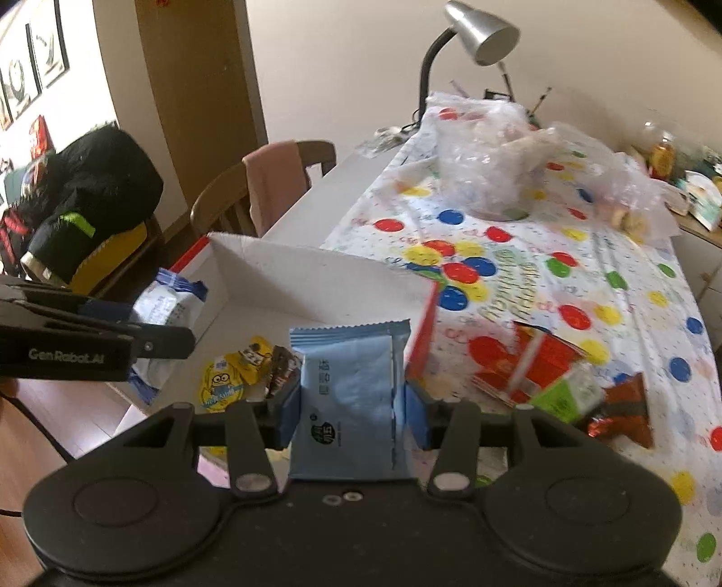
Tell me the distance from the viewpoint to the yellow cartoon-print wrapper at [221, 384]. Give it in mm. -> approx. 342 mm
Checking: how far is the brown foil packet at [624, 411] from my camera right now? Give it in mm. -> approx. 236 mm
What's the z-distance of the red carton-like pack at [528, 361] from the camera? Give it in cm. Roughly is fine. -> approx. 32 cm
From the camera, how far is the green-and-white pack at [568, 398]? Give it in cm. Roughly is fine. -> approx. 26 cm
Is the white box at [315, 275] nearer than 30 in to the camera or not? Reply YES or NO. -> YES
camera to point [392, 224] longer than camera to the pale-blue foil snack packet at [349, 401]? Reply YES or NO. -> YES
